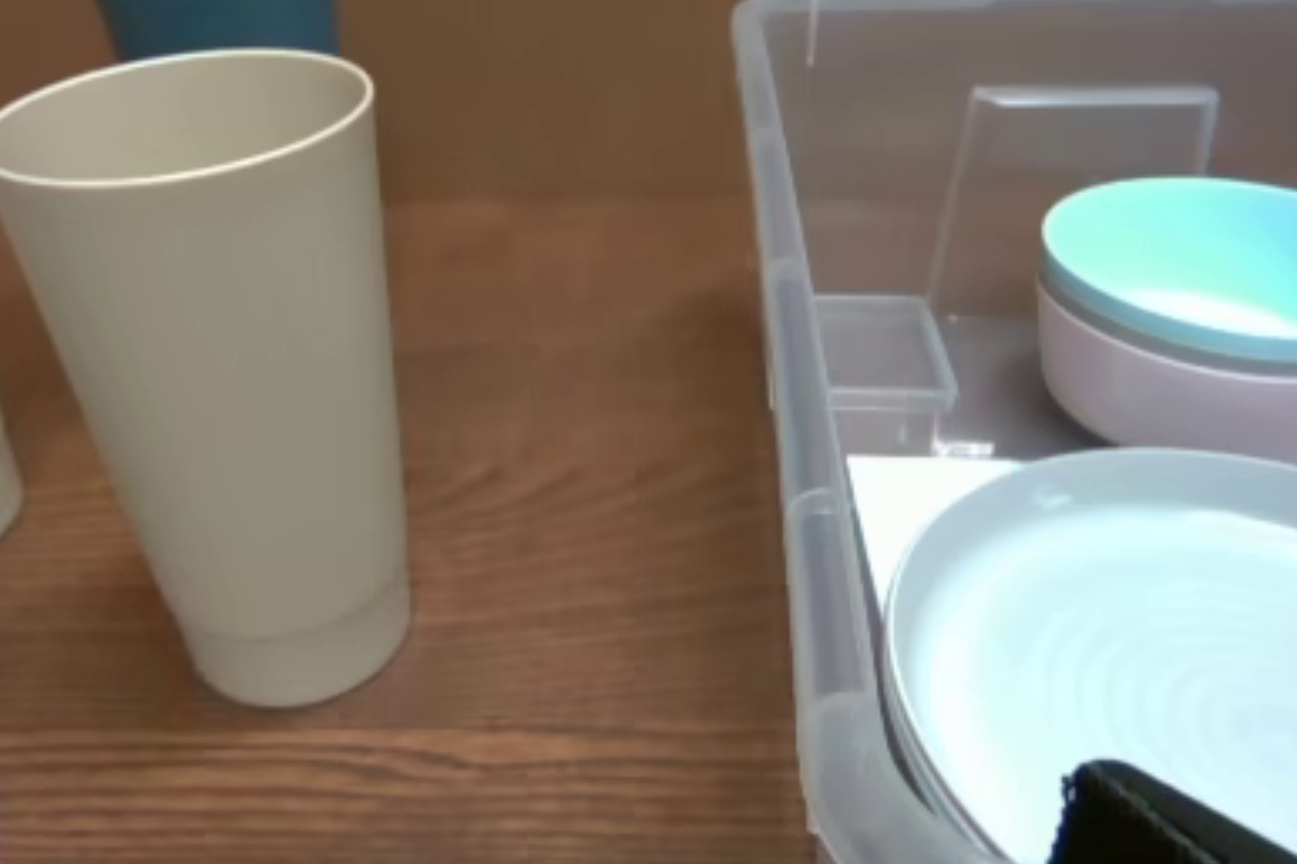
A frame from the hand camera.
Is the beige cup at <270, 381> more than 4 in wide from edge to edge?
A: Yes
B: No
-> B
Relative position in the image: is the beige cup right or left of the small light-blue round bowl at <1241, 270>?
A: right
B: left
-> B
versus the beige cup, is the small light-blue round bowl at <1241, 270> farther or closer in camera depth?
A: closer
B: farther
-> B
